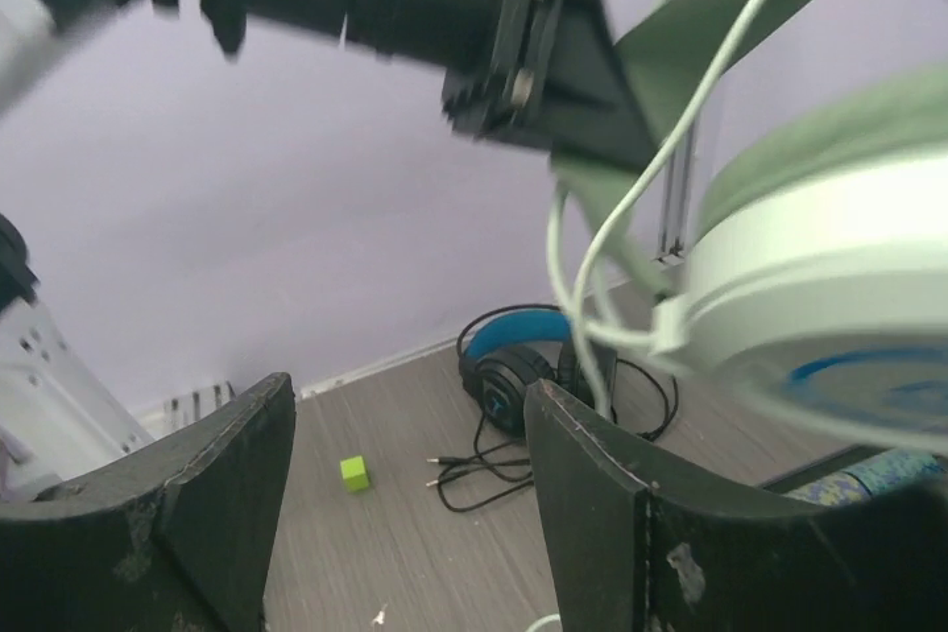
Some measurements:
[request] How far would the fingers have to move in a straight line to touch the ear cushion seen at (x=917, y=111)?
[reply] 11.5cm
